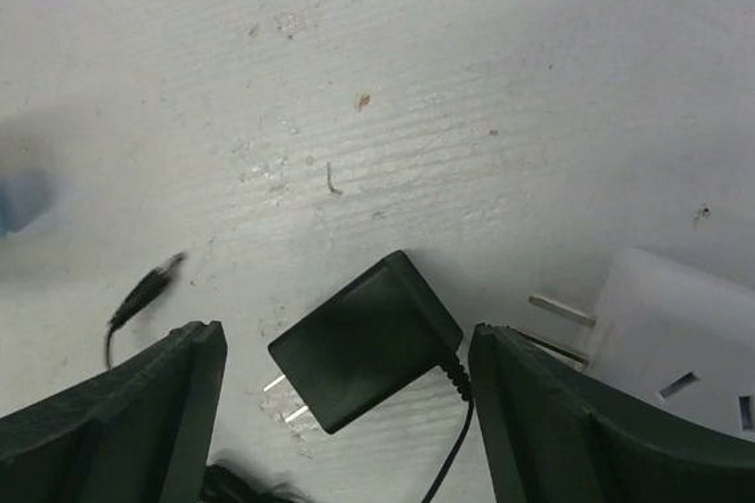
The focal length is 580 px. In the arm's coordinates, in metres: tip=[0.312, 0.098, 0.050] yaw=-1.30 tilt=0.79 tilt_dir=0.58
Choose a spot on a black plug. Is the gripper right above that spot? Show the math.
Black plug: at (378, 335)
Spot straight below the gripper: (366, 316)
Offset right in the picture: about 0.003 m
Offset up in the picture: about -0.006 m
Picture right, in the arm's axes = (cos(yaw), sin(yaw)) = (cos(-1.30), sin(-1.30)) = (0.267, -0.964)
Picture up, in the arm's axes = (-sin(yaw), cos(yaw)) = (0.964, 0.267)
Move = offset right * picture right + offset up * picture up = 0.003 * (0.267, -0.964) + (-0.006) * (0.964, 0.267) = (-0.005, -0.004) m
New position = tip + move = (0.312, 0.098) + (-0.005, -0.004) = (0.307, 0.094) m
Distance to move = sqrt((-0.005)^2 + (-0.004)^2) = 0.006 m
Lined up (within 0.02 m)? 0.006 < 0.02, so yes
